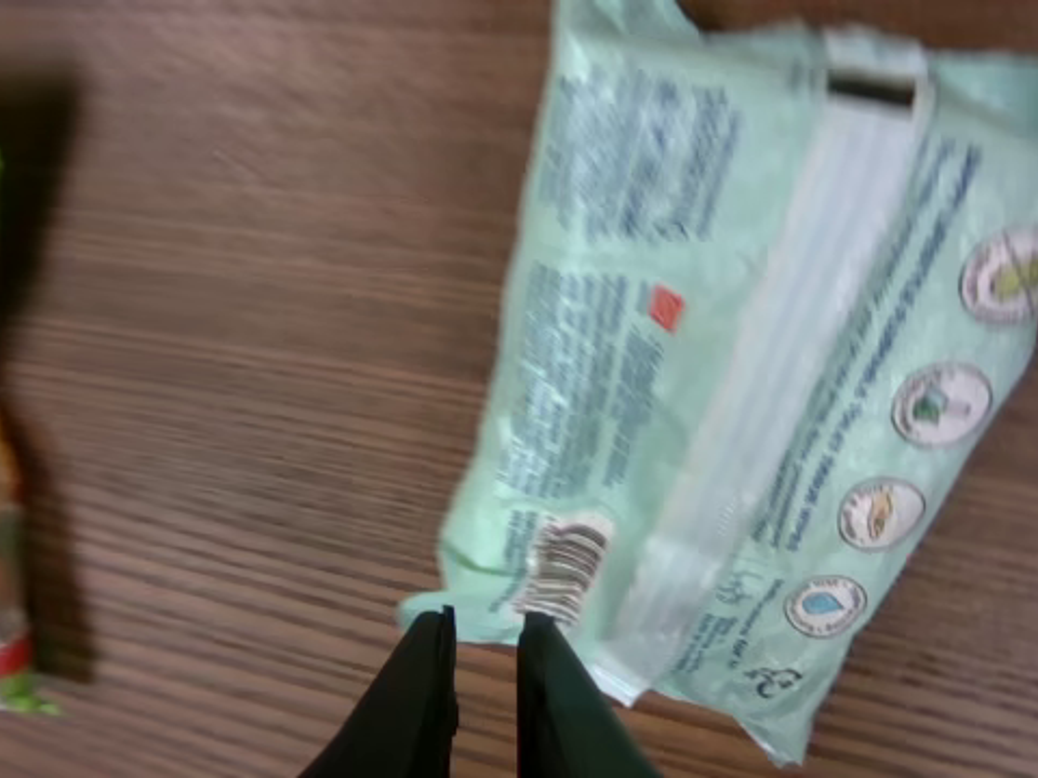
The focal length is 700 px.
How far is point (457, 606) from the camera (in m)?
0.14
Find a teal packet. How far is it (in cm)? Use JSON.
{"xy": [809, 193], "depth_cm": 9.0}
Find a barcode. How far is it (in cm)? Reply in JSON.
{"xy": [574, 539], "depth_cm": 12.3}
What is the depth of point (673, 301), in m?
0.10
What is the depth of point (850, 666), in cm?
14.1
